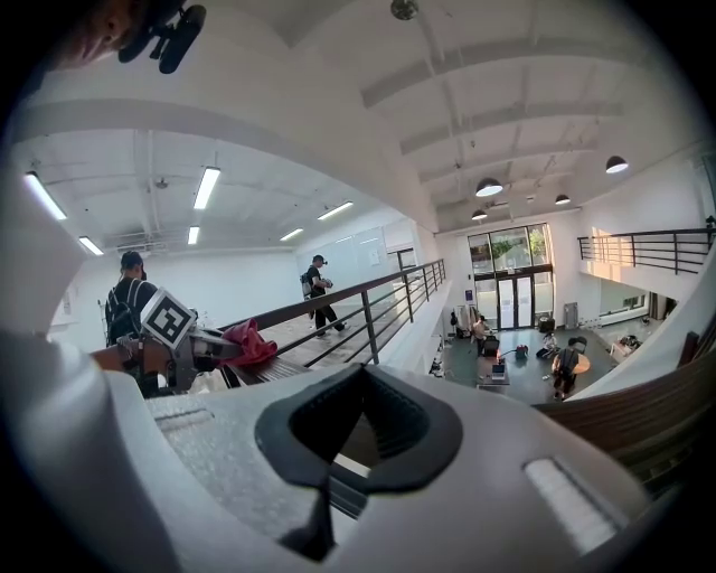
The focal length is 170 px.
[request] Which sits further from the lens, the spot at (x=433, y=219) or the cloth seen at (x=253, y=343)?
[reply] The spot at (x=433, y=219).
[request] What's the z-distance of the spot at (x=488, y=387) from the camera, in feet? No need to be exact.
[reply] 10 feet.
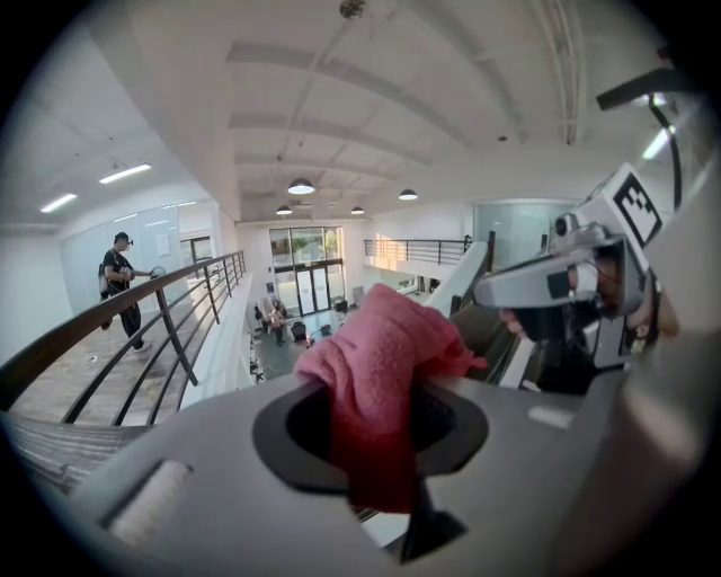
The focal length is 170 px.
[request] Which sits further from the lens, the spot at (x=462, y=224) or the spot at (x=383, y=126)?
[reply] The spot at (x=462, y=224).
[request] What's the z-distance of the spot at (x=288, y=364) from the camera, in feet? No need to be exact.
[reply] 15 feet.
